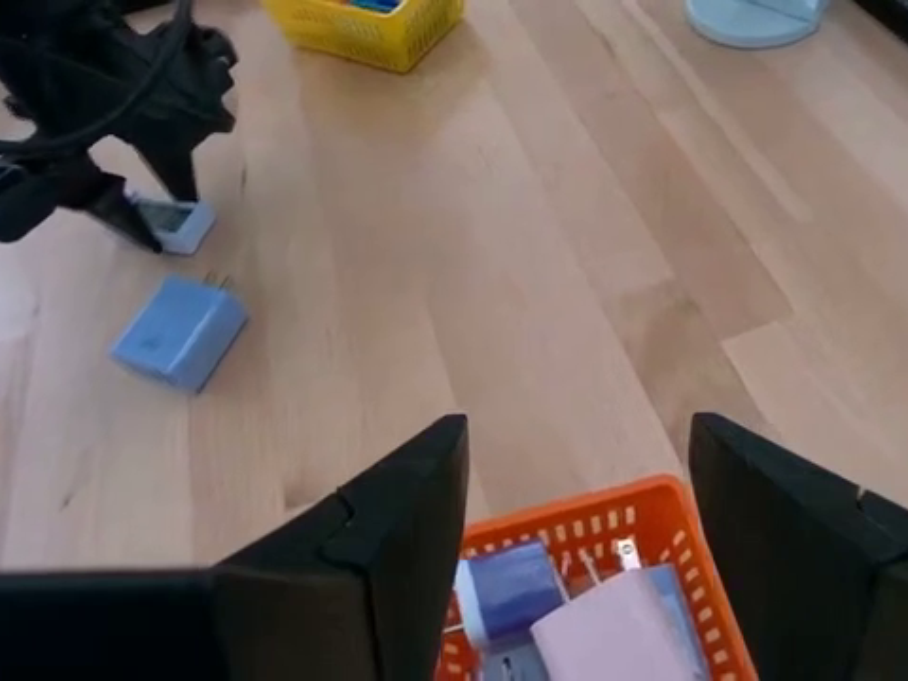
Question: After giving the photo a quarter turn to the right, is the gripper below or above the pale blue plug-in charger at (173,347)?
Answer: Below.

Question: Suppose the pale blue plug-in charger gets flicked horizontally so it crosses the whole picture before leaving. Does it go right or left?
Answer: Right.

